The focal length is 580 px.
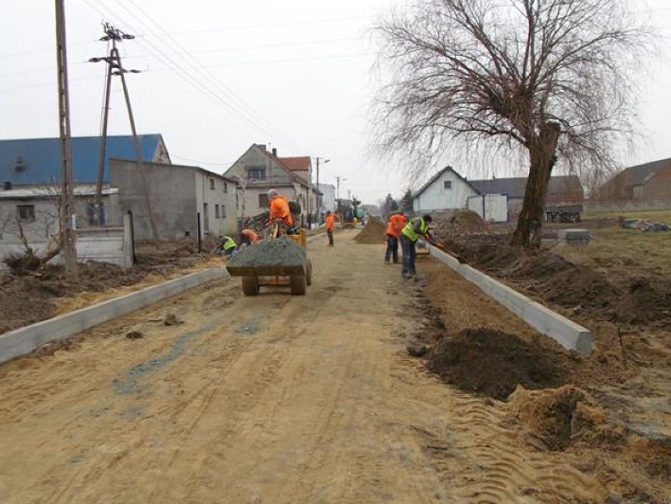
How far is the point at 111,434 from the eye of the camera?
4.54 m

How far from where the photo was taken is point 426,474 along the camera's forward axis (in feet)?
12.7

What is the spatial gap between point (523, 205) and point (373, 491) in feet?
50.8

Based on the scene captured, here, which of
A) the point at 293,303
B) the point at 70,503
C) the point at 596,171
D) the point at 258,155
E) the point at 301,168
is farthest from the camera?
the point at 301,168

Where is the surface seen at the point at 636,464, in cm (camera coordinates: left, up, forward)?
(-207, -146, 404)

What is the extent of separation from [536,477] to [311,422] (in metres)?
1.78

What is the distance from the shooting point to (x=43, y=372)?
6377 millimetres

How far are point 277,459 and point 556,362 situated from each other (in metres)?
3.45

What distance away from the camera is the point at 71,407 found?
5.20 m

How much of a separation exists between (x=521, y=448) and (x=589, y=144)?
14.1 metres

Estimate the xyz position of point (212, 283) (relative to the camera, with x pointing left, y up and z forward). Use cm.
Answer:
(300, -77, 1397)

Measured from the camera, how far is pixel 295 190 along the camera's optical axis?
59.5 m

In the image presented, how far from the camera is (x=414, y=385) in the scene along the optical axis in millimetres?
5763

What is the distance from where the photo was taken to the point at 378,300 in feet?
35.9

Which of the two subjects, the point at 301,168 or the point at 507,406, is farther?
the point at 301,168

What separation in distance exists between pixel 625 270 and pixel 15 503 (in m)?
13.1

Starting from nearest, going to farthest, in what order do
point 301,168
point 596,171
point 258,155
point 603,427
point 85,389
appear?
1. point 603,427
2. point 85,389
3. point 596,171
4. point 258,155
5. point 301,168

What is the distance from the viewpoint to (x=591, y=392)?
547cm

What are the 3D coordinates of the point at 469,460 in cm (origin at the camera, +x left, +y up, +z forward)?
(-94, -147, 409)

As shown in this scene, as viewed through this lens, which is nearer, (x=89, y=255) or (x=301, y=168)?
(x=89, y=255)

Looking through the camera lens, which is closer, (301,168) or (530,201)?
(530,201)

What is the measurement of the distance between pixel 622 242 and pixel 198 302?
56.6ft

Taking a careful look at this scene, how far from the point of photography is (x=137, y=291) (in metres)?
11.8
